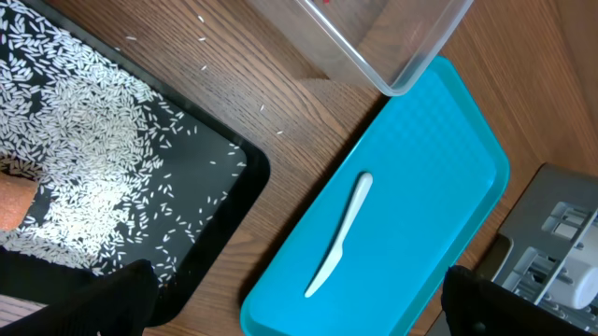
<question>Of pixel (409, 167) and pixel (46, 311), which has the smaller depth?</question>
<answer>Pretty sure it's pixel (46, 311).</answer>
<question>For this image, is the camera closer to pixel (579, 129) or not, when compared with pixel (149, 153)?</question>
<answer>no</answer>
<question>I need the actual distance from pixel (192, 66) to pixel (149, 153), not the on-screen one.</question>
<answer>Around 8.4 centimetres, point to point.</answer>
